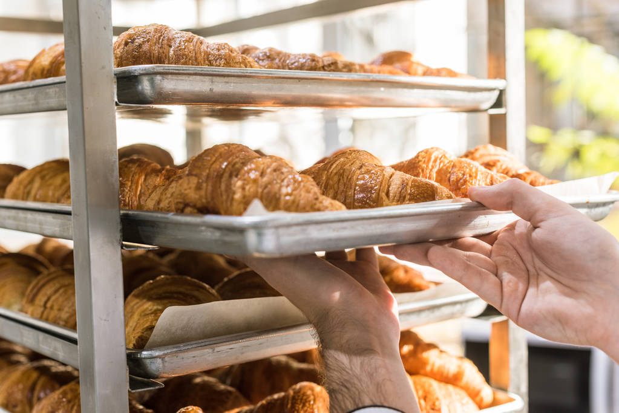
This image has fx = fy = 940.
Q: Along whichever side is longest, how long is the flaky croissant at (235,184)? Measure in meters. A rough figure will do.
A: 0.15 meters
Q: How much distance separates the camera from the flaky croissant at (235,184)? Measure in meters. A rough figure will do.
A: 0.62 meters
